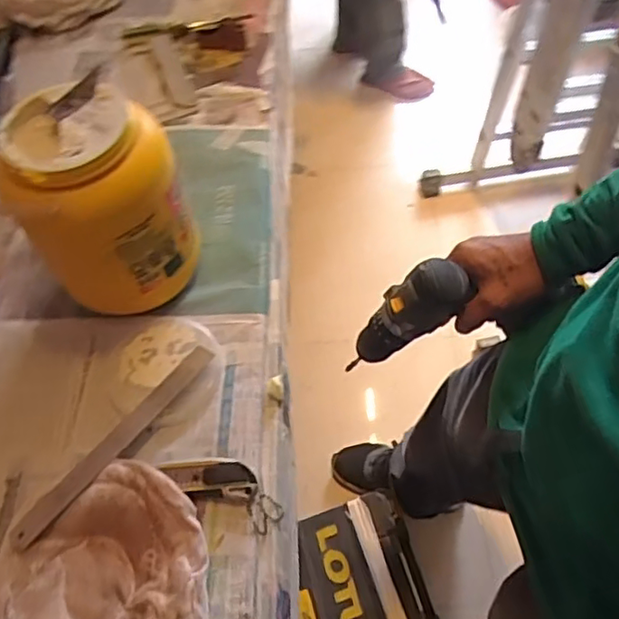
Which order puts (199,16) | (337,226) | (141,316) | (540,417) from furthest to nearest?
1. (337,226)
2. (199,16)
3. (141,316)
4. (540,417)

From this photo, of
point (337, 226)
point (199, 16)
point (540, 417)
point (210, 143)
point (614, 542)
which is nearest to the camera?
point (614, 542)

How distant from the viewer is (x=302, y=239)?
5.223 ft

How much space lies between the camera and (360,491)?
128.5 centimetres

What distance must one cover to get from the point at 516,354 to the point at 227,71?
58.6 cm

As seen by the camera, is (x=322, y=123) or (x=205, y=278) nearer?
(x=205, y=278)

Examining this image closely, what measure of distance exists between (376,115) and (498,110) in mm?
486

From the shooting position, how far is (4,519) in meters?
0.557

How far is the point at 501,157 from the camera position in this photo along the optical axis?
1.515m

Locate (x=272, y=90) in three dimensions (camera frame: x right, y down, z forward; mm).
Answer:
(-54, -319, 859)

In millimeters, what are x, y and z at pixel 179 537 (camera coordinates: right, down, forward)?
(-112, 195, 518)

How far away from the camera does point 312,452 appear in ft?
4.640

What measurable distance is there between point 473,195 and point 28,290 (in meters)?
1.244

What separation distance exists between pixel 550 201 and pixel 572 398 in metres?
1.316

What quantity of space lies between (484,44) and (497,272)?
198.4cm

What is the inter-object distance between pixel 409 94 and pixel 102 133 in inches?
57.88

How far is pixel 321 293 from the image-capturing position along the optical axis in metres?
1.522

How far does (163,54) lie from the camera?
882mm

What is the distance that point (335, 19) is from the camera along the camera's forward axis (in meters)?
1.915

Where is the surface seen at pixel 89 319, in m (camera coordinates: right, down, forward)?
(-0.243, 0.011, 0.659)

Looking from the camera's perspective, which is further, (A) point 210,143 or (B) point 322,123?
(B) point 322,123

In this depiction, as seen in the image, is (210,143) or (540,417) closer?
(540,417)

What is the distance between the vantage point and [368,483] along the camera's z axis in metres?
1.268
